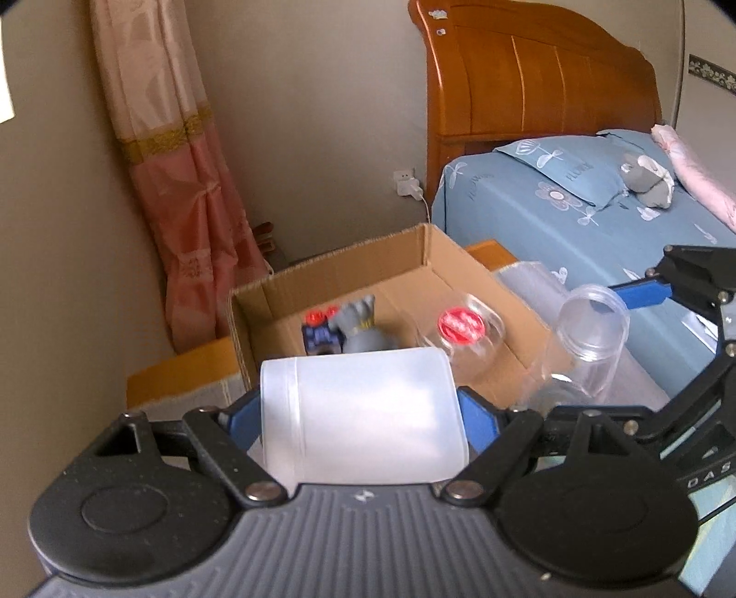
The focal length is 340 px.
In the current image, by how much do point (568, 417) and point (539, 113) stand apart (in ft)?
4.44

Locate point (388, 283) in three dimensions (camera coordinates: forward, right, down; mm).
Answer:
(422, 29, -31)

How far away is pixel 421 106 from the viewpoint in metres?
1.06

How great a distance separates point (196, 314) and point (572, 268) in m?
0.87

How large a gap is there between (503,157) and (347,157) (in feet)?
1.78

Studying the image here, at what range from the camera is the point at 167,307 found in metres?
0.73

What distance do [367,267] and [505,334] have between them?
174 mm

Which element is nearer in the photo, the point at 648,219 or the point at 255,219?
the point at 648,219

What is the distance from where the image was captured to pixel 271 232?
1118mm

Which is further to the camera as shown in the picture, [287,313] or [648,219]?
[648,219]

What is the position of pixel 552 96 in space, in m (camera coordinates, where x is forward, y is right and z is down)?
(0.999, 0.732, -0.825)

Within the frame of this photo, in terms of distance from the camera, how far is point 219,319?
29.69 inches

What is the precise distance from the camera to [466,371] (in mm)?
302

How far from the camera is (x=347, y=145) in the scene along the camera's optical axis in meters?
1.08

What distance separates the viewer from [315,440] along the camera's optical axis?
118 mm

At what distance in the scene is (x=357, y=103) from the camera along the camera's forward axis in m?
0.99

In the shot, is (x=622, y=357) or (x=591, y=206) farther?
(x=591, y=206)

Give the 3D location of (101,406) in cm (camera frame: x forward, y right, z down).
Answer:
(33.1, -33.8, 12.6)

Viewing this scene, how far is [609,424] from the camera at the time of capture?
7.4 centimetres

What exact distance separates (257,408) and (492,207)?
911 mm

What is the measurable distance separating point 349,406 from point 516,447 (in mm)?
66

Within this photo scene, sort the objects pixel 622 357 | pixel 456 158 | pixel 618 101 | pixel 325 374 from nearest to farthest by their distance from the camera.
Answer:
pixel 325 374 < pixel 622 357 < pixel 456 158 < pixel 618 101

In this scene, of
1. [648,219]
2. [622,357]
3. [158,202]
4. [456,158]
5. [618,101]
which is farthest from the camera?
[618,101]
